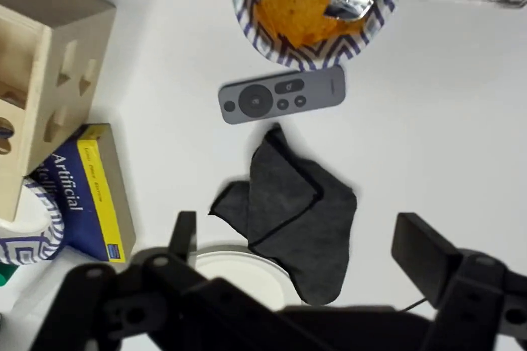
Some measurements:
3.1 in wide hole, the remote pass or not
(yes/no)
Yes.
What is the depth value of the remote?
16.5 in.
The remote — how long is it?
5.6 in.
